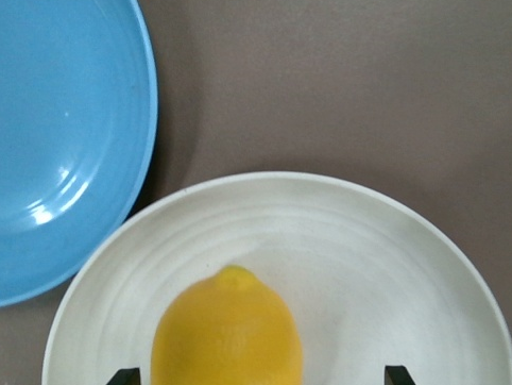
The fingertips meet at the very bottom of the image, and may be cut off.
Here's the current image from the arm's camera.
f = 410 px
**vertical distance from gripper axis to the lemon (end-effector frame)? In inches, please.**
up by 0.3 inches

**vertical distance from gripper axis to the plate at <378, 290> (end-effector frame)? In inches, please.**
up by 0.9 inches

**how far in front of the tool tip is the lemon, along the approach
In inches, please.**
0.2 inches

